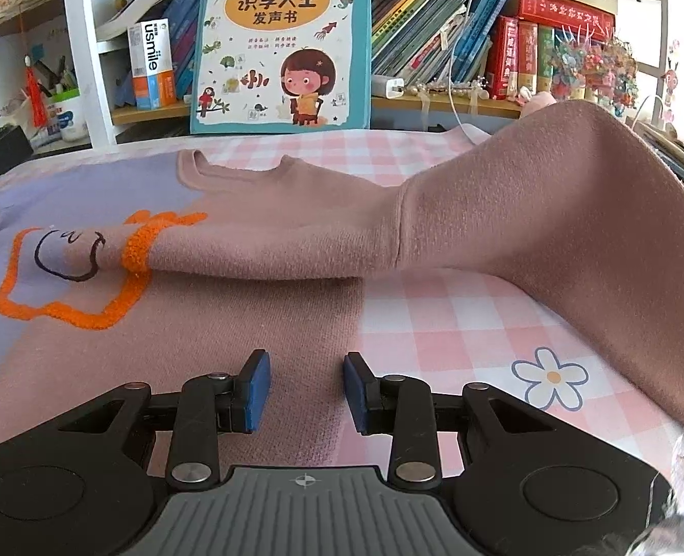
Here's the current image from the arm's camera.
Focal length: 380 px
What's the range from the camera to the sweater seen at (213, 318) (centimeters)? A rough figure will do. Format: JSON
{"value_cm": 17}
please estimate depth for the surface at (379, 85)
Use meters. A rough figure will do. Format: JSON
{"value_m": 0.47}
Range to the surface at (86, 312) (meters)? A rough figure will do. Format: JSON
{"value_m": 0.19}
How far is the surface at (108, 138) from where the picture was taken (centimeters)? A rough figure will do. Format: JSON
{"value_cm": 50}
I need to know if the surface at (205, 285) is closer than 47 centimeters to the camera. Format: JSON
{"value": true}
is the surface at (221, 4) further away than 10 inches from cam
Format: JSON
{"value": true}
